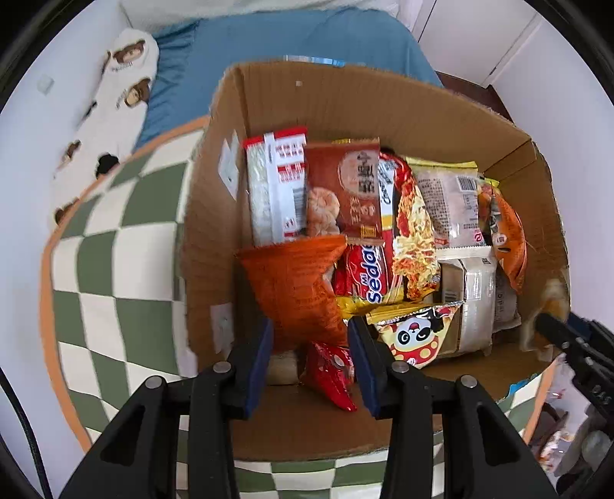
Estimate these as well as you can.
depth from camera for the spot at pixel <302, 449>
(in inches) I'd say 3.8 in.
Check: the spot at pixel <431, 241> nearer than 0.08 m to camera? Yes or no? No.
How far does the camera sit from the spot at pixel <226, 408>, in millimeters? Estimated at 65 mm.
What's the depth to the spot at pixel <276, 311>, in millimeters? Roughly 153 mm from the viewpoint.
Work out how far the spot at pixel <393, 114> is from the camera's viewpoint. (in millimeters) Roughly 173 mm.
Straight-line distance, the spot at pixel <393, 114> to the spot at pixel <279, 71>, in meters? Around 0.107 m, point to point.
